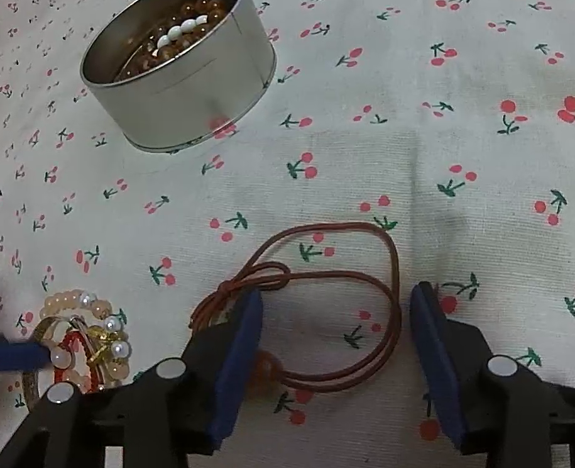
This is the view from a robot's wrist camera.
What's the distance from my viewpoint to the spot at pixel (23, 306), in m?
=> 0.178
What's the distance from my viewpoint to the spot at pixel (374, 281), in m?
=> 0.120
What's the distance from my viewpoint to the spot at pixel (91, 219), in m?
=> 0.174
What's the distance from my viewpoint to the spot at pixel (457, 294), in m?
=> 0.109
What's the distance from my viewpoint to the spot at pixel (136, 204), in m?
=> 0.169
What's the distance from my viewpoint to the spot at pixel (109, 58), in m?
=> 0.193
